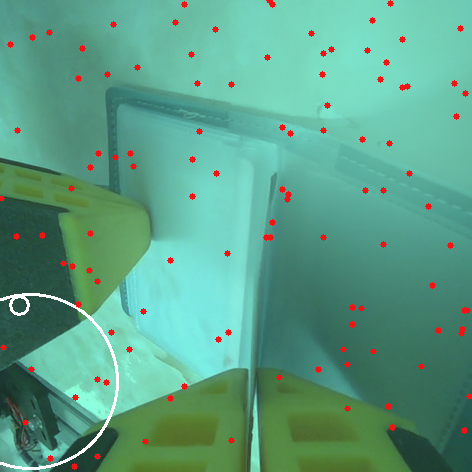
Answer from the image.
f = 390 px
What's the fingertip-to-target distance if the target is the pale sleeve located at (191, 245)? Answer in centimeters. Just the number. 5.8
